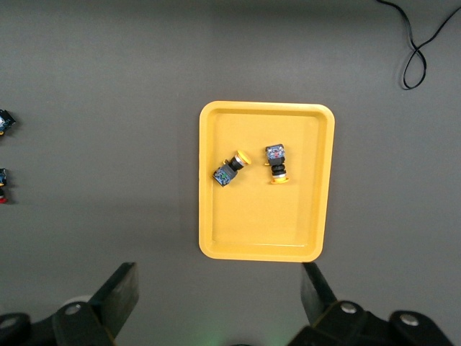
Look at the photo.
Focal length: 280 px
(1) Estimate depth: the tray.
1: 113.2 centimeters
2: 61.8 centimeters
Solution: 2
(2) 56 centimeters of clearance, enough for the tray?
1: No
2: Yes
Solution: 2
